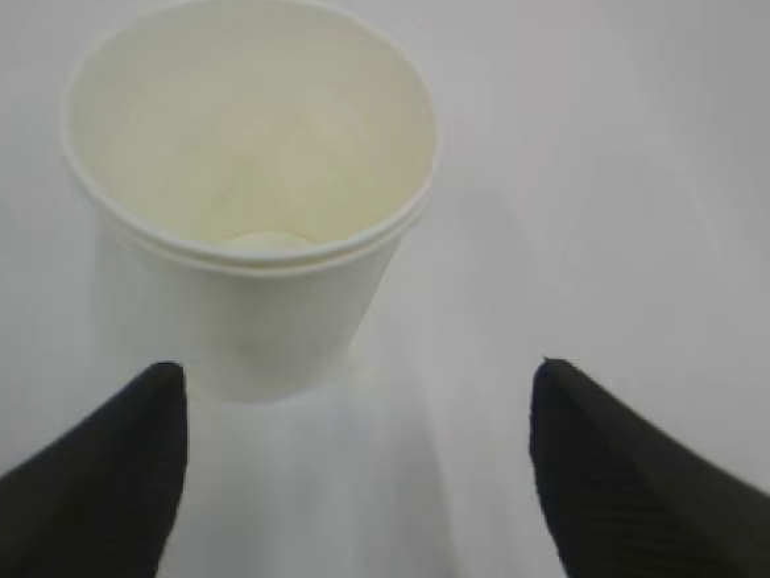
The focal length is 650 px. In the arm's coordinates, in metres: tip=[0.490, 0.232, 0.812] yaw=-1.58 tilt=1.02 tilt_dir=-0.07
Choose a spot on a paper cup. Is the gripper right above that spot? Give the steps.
Paper cup: pixel (252, 181)
Where the gripper would land: (332, 500)
Gap right in the image ≈ -0.028 m
Gap up in the image ≈ 0.077 m
Image right, in the arm's axes = (cos(yaw), sin(yaw)) = (cos(-1.58), sin(-1.58)) = (-0.009, -1.000)
Image up, in the arm's axes = (-sin(yaw), cos(yaw)) = (1.000, -0.009)
Move = gap right × image right + gap up × image up = -0.028 × (-0.009, -1.000) + 0.077 × (1.000, -0.009) = (0.077, 0.027) m
New position = tip + move = (0.490, 0.232) + (0.077, 0.027) = (0.567, 0.259) m
Distance to move = √(0.077² + 0.027²) = 0.082 m
Lined up (within 0.02 m)? 0.082 ≥ 0.02, so no
